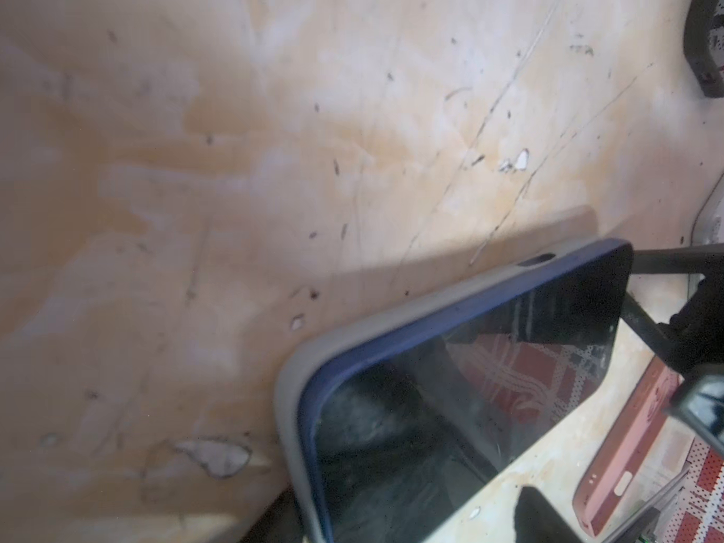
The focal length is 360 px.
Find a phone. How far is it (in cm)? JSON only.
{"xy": [420, 395], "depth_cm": 9.1}
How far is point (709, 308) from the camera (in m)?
0.172
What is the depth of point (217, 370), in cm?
7.5
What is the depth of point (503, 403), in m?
0.119
